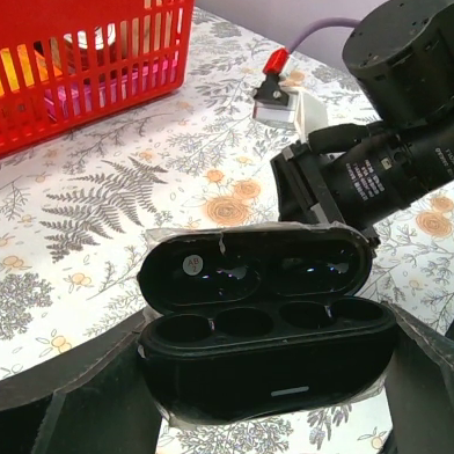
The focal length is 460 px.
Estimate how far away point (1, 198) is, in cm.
42.3
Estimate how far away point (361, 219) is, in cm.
32.1
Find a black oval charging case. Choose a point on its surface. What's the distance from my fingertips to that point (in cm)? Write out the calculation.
Where the fingertips would meet: at (277, 312), depth ≈ 14.9 cm
Black oval charging case: at (261, 334), depth ≈ 11.3 cm
Ahead = object depth − fingertip depth = 11.3 − 14.9 = -3.6 cm
Right of the fingertips ≈ -0.4 cm
Down from the fingertips ≈ 0.1 cm
Total distance = √(ahead² + right² + down²) = √((-3.6)² + (-0.4)² + 0.1²) = 3.6 cm
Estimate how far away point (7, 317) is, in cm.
34.1
